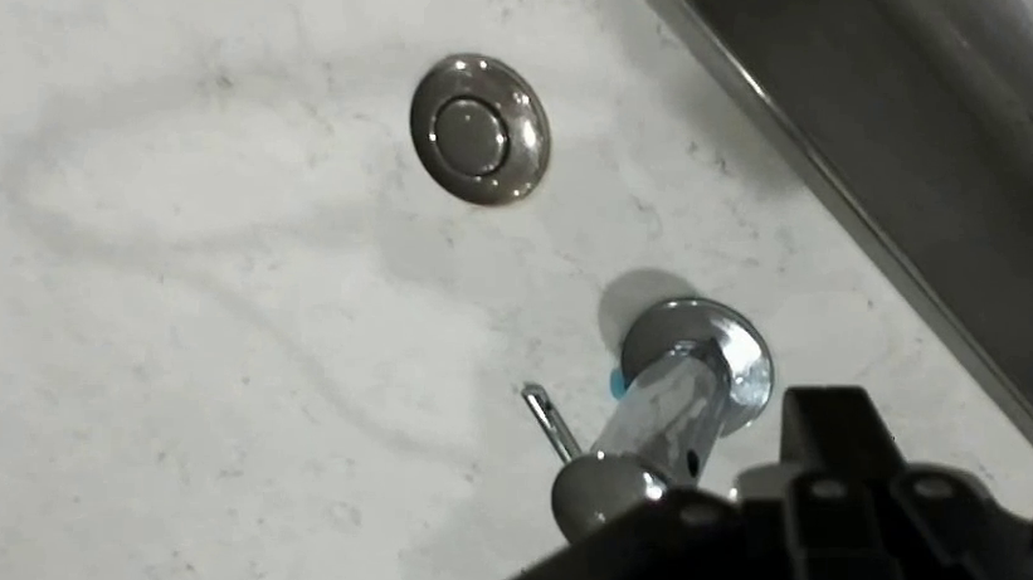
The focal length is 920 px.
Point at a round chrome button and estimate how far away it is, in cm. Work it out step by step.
Pixel: (480, 131)
Edge pixels: (480, 55), (480, 204)
Size in pixels = 204 - 55 = 149 px
Physical size ≈ 4.6 cm
Distance from the camera = focal length × physical size / size in pixels = 920 × 4.6 / 149 = 28.4 cm
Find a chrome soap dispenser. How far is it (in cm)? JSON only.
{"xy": [667, 417], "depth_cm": 25.0}
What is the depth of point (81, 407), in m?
0.398
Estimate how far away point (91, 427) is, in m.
0.401
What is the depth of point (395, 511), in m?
0.373
